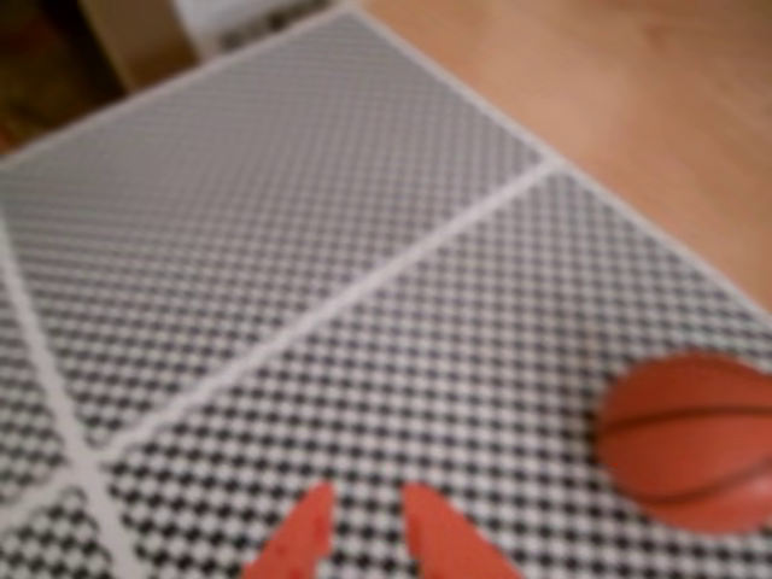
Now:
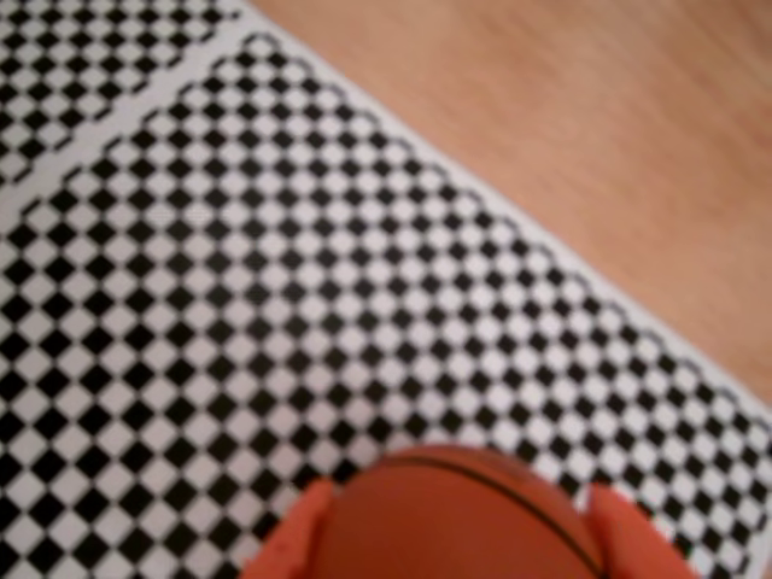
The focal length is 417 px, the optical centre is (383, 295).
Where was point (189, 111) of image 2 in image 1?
[521, 203]
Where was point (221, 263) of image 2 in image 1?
[539, 280]
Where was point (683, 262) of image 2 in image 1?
out of view
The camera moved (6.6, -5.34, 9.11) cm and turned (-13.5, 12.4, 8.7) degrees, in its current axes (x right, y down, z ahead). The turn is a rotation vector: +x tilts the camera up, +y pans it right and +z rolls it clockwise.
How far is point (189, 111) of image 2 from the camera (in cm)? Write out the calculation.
Same point in image 1: (521, 203)
Lens distortion: small
With the camera's turn undone = (521, 203) rotated by (13.5, -12.4, -8.7) degrees = (410, 85)
Shift in x = 410 - 189 = 221 px
Pixels from centre = 410 - 383 = 27 px
Depth = (focal length * move right - pixels from centre * move ahead) / shift = (417 * 6.6 - 27 * 9.11) / 221 = (2752.2 - 245.97) / 221 = 2506.23 / 221 = 11.3 cm
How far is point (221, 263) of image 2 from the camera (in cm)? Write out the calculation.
Same point in image 1: (539, 280)
Lens distortion: small
With the camera's turn undone = (539, 280) rotated by (13.5, -12.4, -8.7) degrees = (435, 166)
Shift in x = 435 - 221 = 214 px
Pixels from centre = 435 - 383 = 52 px
Depth = (focal length * move right - pixels from centre * move ahead) / shift = (417 * 6.6 - 52 * 9.11) / 214 = (2752.2 - 473.72) / 214 = 2278.48 / 214 = 10.6 cm
